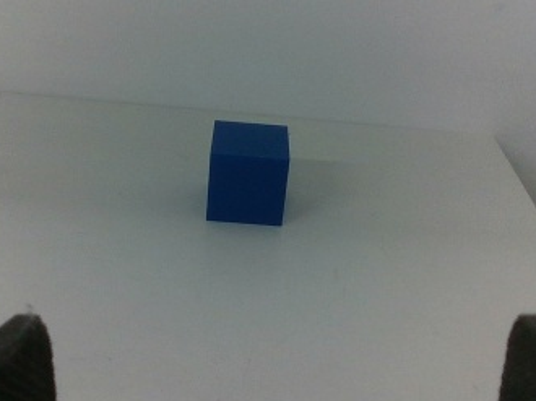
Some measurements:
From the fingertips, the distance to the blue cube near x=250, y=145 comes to 36.1 cm.
